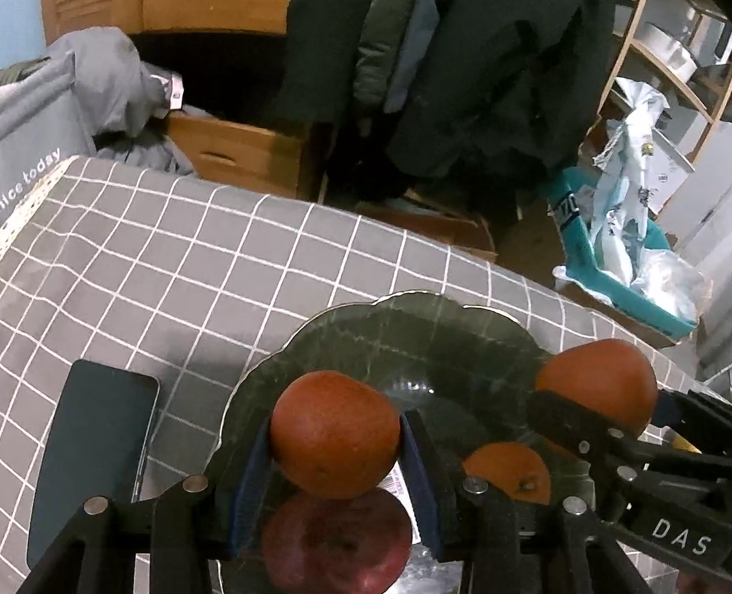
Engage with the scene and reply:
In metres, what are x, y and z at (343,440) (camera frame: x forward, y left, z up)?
(0.095, 0.006, -0.042)

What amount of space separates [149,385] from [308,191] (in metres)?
0.631

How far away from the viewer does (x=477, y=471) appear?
0.164 m

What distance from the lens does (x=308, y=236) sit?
26.6 cm

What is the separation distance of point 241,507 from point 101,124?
24.97 inches

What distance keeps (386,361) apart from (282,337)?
0.240ft

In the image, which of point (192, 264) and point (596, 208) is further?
point (596, 208)

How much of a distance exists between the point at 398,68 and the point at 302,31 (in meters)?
0.143

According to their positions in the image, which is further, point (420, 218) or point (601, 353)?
point (420, 218)

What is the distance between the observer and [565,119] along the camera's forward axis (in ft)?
1.339

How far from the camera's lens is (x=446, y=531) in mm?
60

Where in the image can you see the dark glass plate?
[392, 332]

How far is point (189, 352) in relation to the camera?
0.212m

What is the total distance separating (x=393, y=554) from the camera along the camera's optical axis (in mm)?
124

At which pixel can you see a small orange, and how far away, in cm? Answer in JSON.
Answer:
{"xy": [336, 439], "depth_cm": 9.5}

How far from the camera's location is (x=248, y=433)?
3.57 inches

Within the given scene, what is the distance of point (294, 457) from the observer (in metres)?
0.095

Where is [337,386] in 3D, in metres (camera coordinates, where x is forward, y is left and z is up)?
(0.108, 0.009, -0.028)

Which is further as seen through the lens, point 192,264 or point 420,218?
point 420,218
